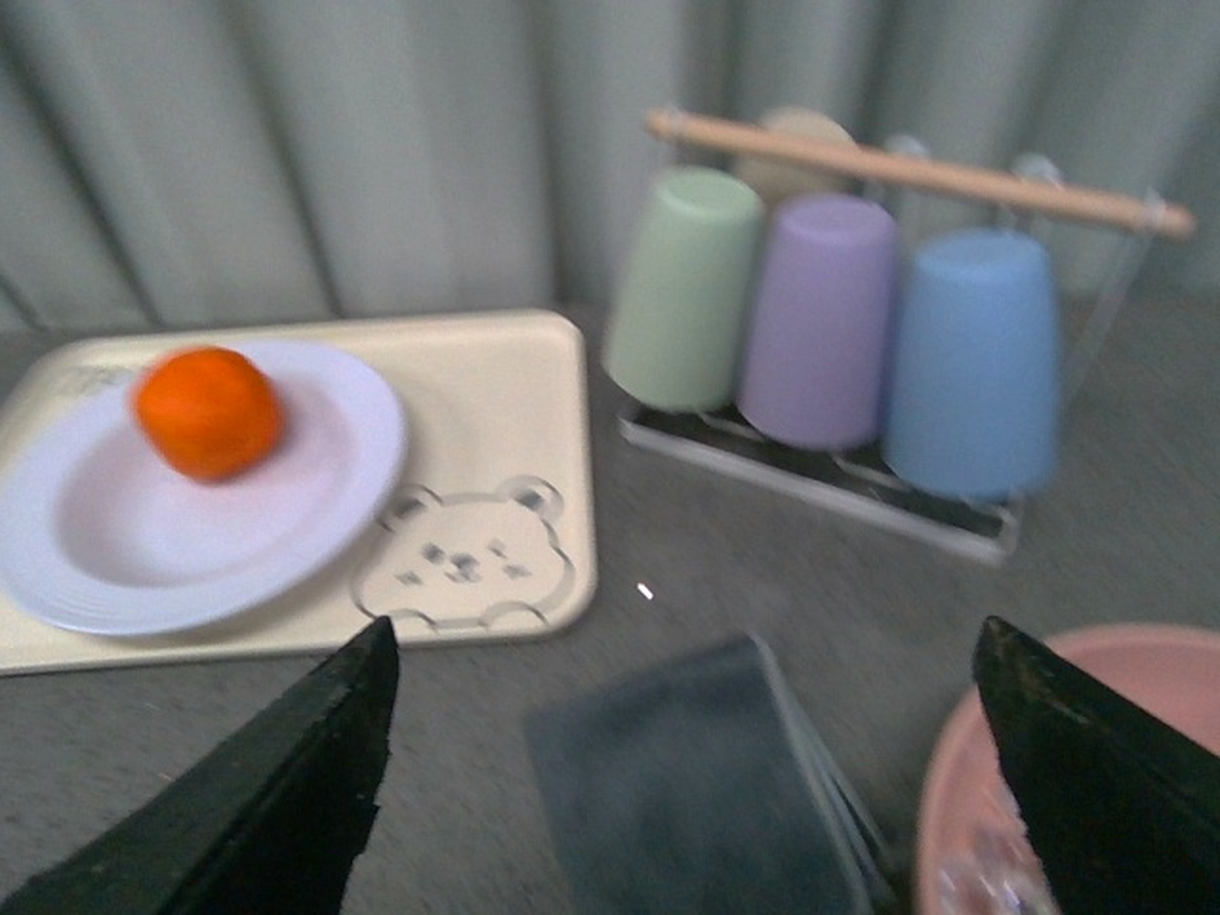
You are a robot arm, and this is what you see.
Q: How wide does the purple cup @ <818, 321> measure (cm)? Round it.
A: 7
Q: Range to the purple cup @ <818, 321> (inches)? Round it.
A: 14
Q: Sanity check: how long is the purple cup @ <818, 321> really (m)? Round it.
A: 0.12
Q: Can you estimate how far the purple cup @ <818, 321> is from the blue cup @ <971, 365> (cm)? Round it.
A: 7
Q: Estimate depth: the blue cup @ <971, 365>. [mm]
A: 328
